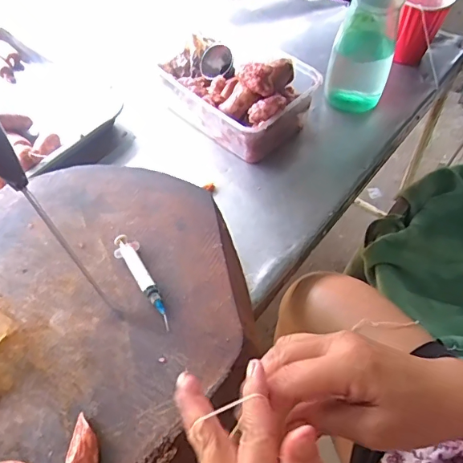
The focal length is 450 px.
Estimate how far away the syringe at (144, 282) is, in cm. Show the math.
Edges: (114, 240), (167, 318)
Real size ≈ 9.1 cm
Apparent size = √((167 − 114)² + (318 − 240)²) = 94 px
Distance from the camera = focal length × real size ÷ apparent size = 450 × 9.1 ÷ 94 = 43.6 cm
